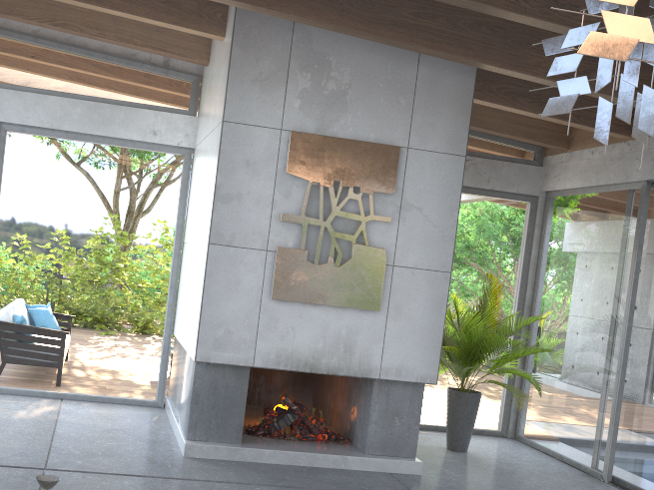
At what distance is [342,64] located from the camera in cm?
722

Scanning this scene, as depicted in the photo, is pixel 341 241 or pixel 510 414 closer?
pixel 341 241

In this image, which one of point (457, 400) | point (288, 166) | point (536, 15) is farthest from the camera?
point (457, 400)

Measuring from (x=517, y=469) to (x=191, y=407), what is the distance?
315 cm

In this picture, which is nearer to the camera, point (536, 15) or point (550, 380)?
point (536, 15)

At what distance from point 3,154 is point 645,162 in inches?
237

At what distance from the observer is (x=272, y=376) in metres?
9.21

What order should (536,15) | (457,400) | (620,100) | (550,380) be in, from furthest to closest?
1. (550,380)
2. (457,400)
3. (536,15)
4. (620,100)

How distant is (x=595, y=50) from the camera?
162 centimetres

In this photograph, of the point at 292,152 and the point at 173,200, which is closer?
the point at 292,152

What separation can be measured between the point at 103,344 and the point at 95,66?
280 centimetres

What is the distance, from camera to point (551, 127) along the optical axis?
9.41 metres

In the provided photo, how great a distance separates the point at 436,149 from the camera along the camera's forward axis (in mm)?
7422

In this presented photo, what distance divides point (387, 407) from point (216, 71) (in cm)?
328

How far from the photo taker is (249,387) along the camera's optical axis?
30.0ft

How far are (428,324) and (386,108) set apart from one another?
1.81m

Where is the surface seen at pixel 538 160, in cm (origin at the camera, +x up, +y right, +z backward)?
(92, 230, -996)

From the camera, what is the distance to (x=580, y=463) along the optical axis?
859 centimetres

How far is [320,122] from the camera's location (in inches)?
282

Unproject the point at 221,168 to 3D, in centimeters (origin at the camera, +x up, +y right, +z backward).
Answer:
(60, -84, -698)

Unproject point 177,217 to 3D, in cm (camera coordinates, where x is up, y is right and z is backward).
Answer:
(29, -153, -900)

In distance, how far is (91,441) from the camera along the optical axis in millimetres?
7000

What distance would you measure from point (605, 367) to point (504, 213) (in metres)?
2.21
